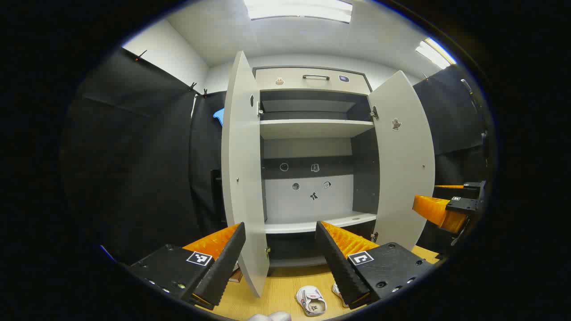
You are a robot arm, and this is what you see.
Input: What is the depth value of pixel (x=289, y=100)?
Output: approx. 62.1 cm
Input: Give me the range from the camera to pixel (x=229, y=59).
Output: approx. 137.9 cm
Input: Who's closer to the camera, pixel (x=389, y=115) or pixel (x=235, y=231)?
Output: pixel (x=235, y=231)
